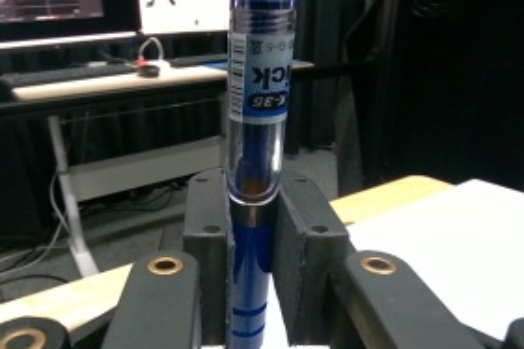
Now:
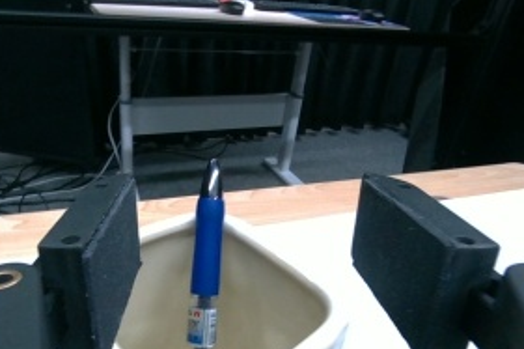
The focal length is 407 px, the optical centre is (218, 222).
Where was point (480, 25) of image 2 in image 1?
[372, 52]
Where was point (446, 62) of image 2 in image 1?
[352, 87]
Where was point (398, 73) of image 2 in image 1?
[319, 99]
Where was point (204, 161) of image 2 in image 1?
[153, 212]
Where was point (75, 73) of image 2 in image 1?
[9, 153]
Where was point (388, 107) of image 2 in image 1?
[317, 130]
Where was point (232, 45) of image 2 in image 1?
[160, 100]
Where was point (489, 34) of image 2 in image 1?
[381, 59]
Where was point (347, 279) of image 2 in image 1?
hidden
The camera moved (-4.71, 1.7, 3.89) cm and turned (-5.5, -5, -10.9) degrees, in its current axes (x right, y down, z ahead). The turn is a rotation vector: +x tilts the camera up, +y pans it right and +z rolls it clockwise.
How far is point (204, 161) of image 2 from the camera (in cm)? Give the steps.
In image 1: (153, 212)
Lens distortion: small
With the camera's turn undone = (153, 212) rotated by (5.5, 5, 10.9) degrees = (195, 164)
Shift in x = 195 - 204 = -9 px, too small to triangulate
Depth ≈ 208.2 cm
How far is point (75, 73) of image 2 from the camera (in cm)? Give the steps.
In image 1: (9, 153)
Lens distortion: small
With the camera's turn undone = (9, 153) rotated by (5.5, 5, 10.9) degrees = (67, 81)
Shift in x = 67 - 75 = -8 px, too small to triangulate
Depth ≈ 152.9 cm
